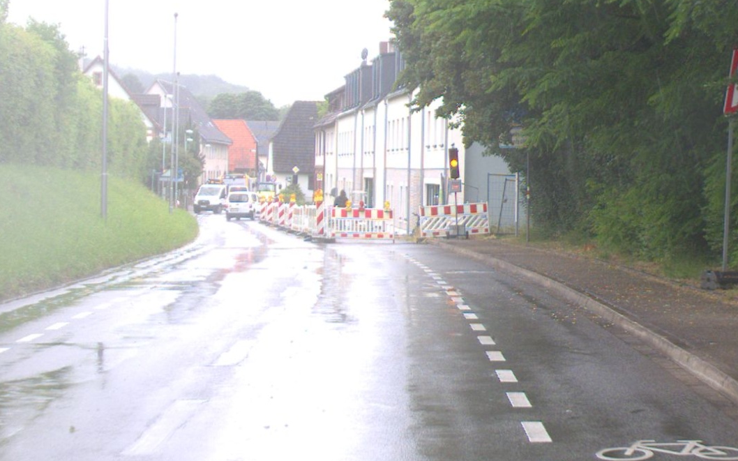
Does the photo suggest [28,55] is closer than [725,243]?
No

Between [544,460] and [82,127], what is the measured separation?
204 ft

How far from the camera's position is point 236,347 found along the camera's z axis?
20.3 meters

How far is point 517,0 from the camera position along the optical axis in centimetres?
3298

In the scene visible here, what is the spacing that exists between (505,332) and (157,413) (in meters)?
8.08

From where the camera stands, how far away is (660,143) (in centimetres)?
3781

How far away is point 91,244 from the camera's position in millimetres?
38369

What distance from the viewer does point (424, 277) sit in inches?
2872

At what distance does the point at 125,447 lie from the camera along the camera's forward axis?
42.8 feet

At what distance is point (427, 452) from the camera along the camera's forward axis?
12.8 meters

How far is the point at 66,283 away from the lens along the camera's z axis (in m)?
33.8

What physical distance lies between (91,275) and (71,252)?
2.01 feet

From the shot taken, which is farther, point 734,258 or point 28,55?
point 28,55

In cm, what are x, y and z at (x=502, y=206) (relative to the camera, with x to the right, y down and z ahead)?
(407, -73, 7276)

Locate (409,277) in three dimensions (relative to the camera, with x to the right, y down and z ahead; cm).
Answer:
(123, 142, 7338)

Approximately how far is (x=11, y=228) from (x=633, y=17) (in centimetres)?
950

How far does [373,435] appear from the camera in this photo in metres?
13.8

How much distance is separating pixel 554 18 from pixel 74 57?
38275mm

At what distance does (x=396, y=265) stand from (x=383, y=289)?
0.81 m

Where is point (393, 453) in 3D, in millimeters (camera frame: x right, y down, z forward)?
(135, 1194, 12903)
